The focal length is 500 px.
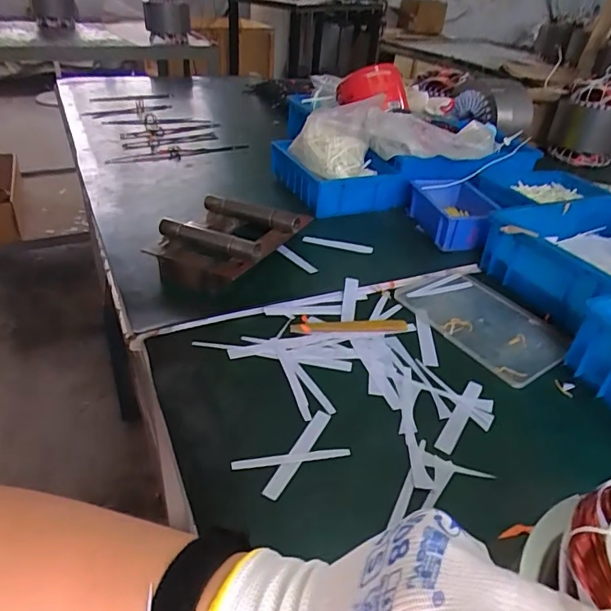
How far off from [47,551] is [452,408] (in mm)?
349

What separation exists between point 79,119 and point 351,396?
1021mm

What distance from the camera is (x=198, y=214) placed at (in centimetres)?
69.2

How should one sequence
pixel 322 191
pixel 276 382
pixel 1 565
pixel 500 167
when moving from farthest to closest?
pixel 500 167
pixel 322 191
pixel 276 382
pixel 1 565

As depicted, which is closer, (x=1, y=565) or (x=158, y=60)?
(x=1, y=565)

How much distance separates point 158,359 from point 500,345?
0.367m

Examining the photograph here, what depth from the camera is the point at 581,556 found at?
0.196 meters

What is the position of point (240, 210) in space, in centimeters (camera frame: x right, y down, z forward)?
(-8.9, -12.9, 68.1)

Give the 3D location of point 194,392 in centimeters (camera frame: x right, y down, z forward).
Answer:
(-10.5, 8.3, 47.2)

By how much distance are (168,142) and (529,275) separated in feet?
2.507

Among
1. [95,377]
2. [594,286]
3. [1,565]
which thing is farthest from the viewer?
[95,377]

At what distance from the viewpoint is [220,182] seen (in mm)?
921

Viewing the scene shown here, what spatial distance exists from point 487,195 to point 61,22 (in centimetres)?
184.0

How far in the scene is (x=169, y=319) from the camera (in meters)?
0.523

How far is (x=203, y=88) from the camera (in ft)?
4.573

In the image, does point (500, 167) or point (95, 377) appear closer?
point (500, 167)

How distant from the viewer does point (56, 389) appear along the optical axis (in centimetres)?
156.1

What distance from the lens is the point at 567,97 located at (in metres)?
1.155

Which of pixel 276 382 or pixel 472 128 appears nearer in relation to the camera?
pixel 276 382

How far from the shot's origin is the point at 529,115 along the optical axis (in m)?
1.065

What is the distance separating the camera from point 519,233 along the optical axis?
23.67 inches

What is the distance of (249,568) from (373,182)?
0.655 m

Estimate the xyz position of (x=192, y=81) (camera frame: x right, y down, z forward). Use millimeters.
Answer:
(-312, -616, 1373)
